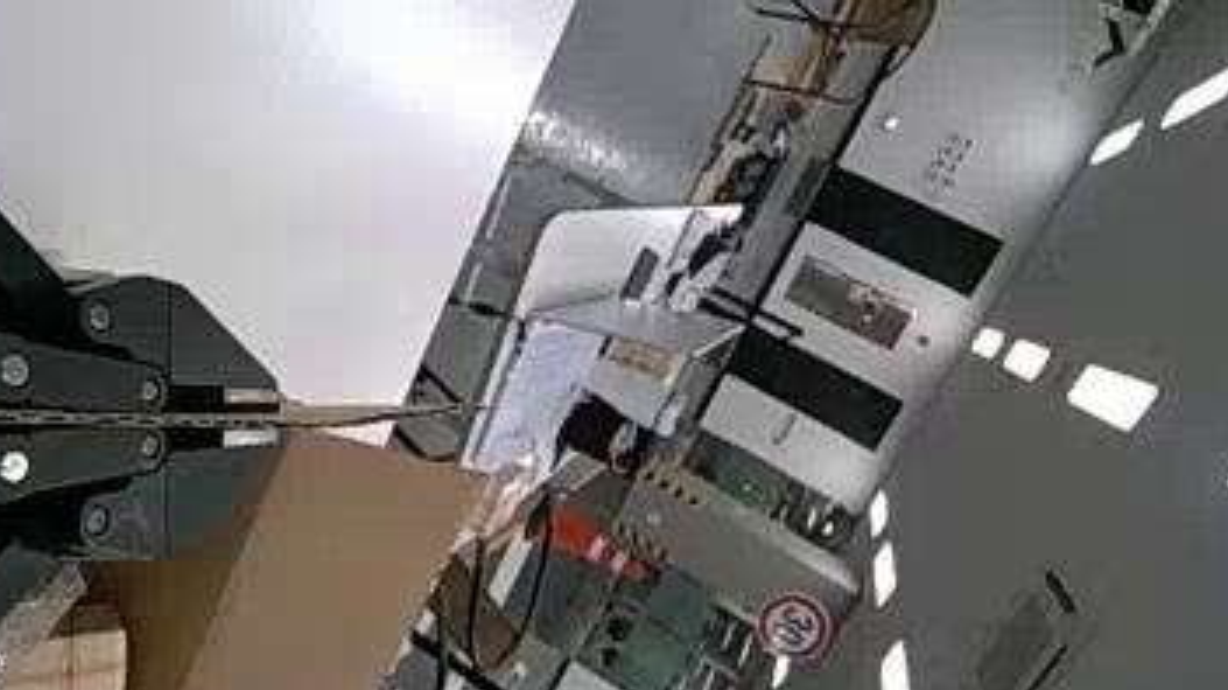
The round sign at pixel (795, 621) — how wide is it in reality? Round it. Approximately 18 in
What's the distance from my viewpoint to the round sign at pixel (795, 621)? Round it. Approximately 190 in
